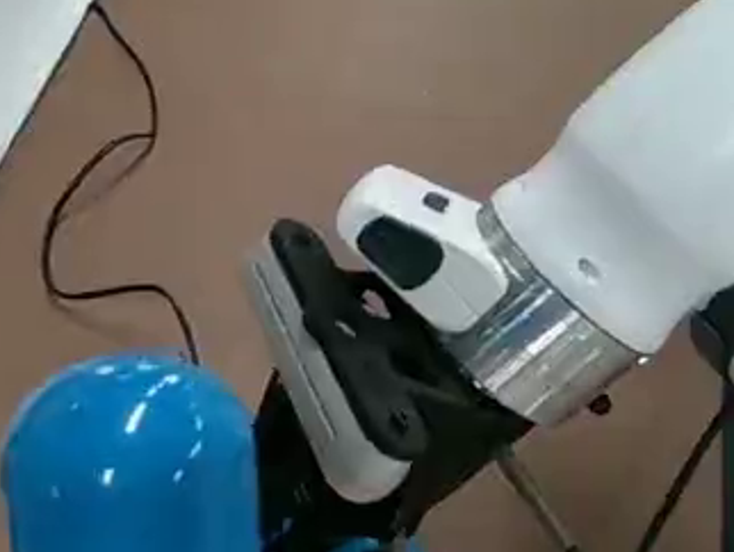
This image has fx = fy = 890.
What's the spatial distance between the surface at (101, 204) and the surface at (183, 414) in mm?
517 millimetres
camera to the surface at (183, 414) distance pls
(in mm)
139 millimetres
Which would the camera see as farther away: the surface at (566, 464) or the surface at (545, 236)?
the surface at (566, 464)
Which object lies further away from the lens, the surface at (621, 133) or the surface at (101, 204)?
the surface at (101, 204)
How much distance lies between the surface at (545, 236) and the surface at (566, 464), point to point in mm?
262 millimetres
